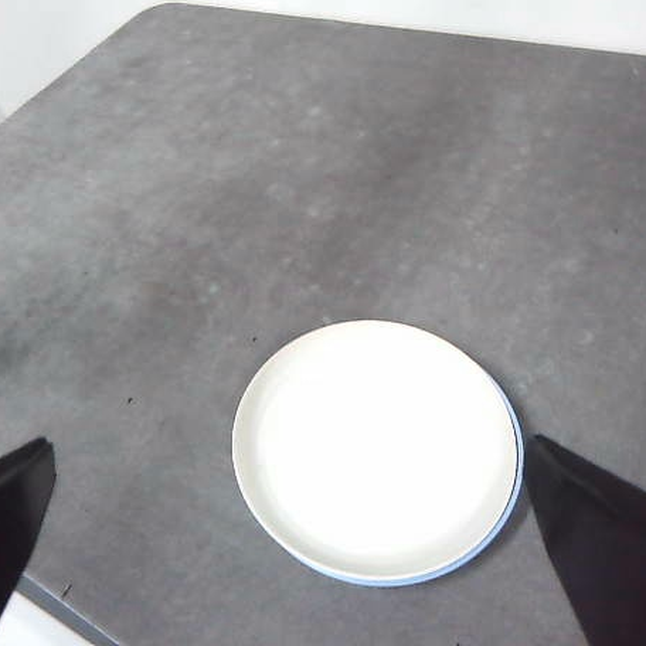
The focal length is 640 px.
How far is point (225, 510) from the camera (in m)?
0.48
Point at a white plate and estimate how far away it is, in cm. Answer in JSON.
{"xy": [380, 444], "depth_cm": 48.6}
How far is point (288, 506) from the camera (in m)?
0.47
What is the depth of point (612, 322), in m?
0.52
